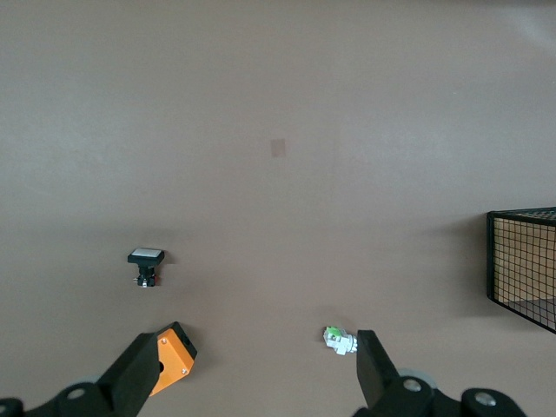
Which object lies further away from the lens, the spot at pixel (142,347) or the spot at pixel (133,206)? The spot at pixel (133,206).
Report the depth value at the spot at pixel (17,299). About 568 millimeters.
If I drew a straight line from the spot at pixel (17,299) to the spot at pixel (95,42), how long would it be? About 448 millimeters.
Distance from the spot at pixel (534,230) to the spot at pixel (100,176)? About 692 millimeters.
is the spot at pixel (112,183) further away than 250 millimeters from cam Yes.
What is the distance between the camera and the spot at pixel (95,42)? About 533 millimeters.
